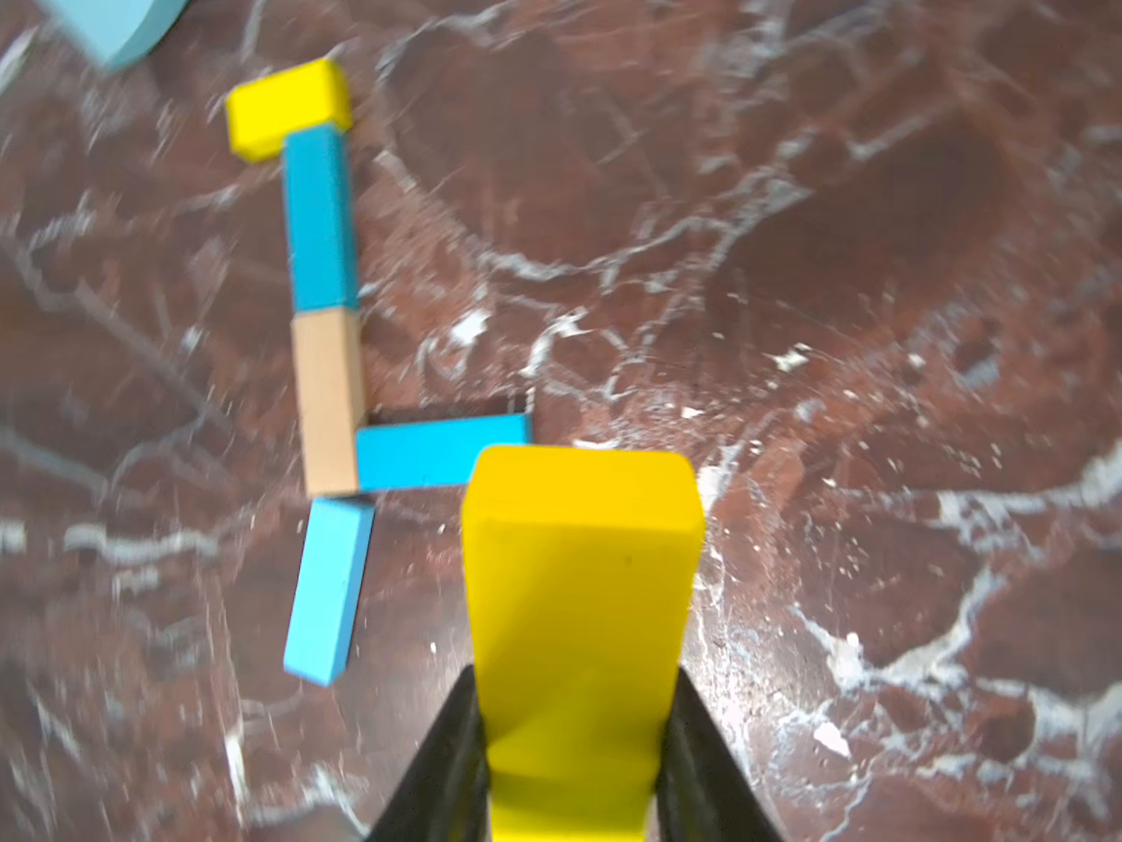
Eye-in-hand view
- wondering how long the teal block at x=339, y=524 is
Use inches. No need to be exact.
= 4
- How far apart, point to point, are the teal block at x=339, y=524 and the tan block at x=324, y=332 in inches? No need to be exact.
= 4
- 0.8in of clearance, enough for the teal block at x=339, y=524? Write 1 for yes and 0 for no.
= 0
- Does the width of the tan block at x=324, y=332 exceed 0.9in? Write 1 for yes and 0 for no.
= 1
